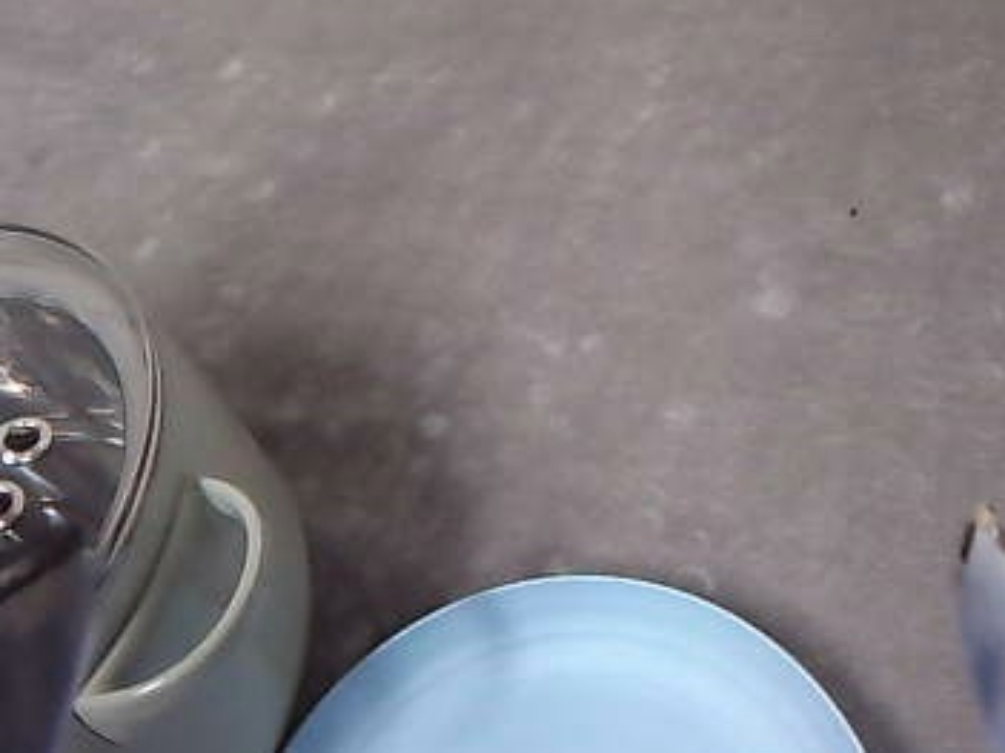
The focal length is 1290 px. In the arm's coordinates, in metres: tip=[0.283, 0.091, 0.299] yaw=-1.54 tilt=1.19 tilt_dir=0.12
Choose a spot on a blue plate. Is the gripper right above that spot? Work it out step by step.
Blue plate: at (608, 742)
Spot straight below the gripper: below the picture
Gap right in the picture: about -0.031 m
Gap up in the picture: about 0.125 m
Picture right, in the arm's axes = (cos(yaw), sin(yaw)) = (cos(-1.54), sin(-1.54)) = (0.031, -1.000)
Picture up, in the arm's axes = (-sin(yaw), cos(yaw)) = (1.000, 0.031)
Move = gap right * picture right + gap up * picture up = -0.031 * (0.031, -1.000) + 0.125 * (1.000, 0.031) = (0.124, 0.035) m
New position = tip + move = (0.283, 0.091) + (0.124, 0.035) = (0.407, 0.126) m
Distance to move = sqrt(0.124^2 + 0.035^2) = 0.129 m
Lined up (within 0.02 m)? 0.129 >= 0.02, so no
